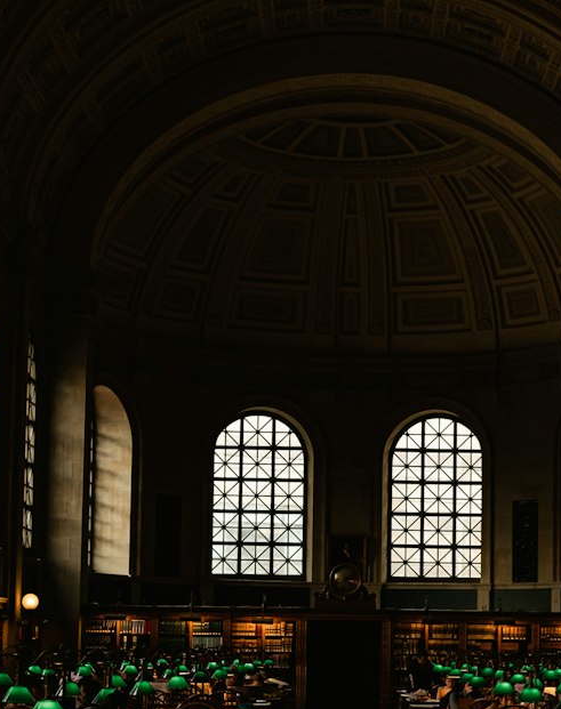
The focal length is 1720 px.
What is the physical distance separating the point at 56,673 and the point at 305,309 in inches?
860

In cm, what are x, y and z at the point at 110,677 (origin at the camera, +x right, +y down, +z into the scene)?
(-231, 440, 2371)

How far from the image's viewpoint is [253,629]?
39323mm

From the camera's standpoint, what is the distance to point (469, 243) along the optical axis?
1716 inches

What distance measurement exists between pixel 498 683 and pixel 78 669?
263 inches

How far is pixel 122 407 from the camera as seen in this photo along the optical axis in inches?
1686

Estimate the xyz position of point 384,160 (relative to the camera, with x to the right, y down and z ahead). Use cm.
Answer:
(259, -484, 4275)

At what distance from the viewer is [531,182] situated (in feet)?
135

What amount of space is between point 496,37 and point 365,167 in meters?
8.25

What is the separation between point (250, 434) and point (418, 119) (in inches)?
410

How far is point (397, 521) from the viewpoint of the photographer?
4497 cm

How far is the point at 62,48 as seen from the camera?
1250 inches

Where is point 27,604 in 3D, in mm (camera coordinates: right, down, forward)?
(-4535, 4499, 31350)

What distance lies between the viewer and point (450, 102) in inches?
1460

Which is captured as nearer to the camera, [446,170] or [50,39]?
[50,39]

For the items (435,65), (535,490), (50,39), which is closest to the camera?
(50,39)

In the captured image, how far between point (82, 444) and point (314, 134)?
10.5 meters

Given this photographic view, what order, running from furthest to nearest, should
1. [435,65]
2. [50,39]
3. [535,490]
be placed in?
[535,490] → [435,65] → [50,39]

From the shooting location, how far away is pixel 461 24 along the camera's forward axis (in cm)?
3558

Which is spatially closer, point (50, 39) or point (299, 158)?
point (50, 39)

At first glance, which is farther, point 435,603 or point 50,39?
point 435,603

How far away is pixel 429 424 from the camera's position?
1782 inches

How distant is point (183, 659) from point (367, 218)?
13935 millimetres
